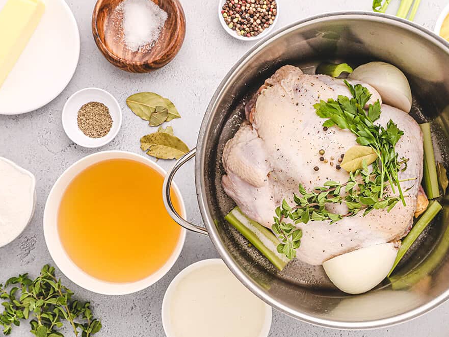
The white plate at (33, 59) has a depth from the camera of 88.2 centimetres.
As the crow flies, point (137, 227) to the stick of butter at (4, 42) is 25.2 centimetres.
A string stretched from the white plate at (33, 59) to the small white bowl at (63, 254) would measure 22.5 centimetres.
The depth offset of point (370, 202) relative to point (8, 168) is -14.2 centimetres.
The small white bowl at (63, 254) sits 85.3 centimetres from the camera.
